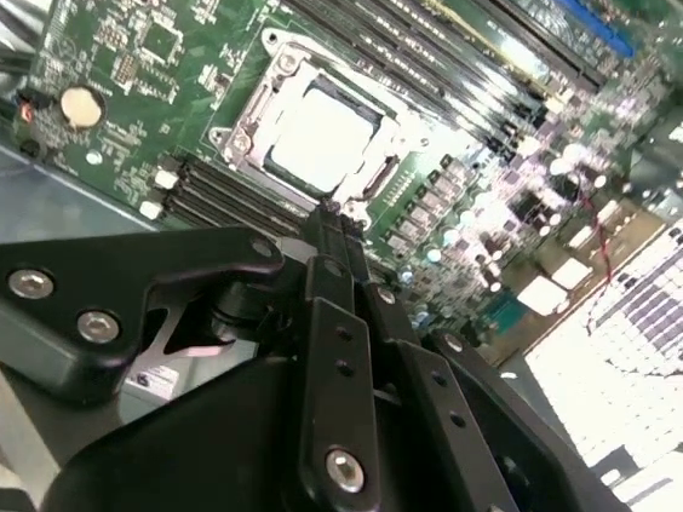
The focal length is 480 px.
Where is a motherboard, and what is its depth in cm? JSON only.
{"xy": [471, 118], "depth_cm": 24.5}
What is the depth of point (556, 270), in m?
0.260
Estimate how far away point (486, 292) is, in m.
0.298
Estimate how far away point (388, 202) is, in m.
0.270
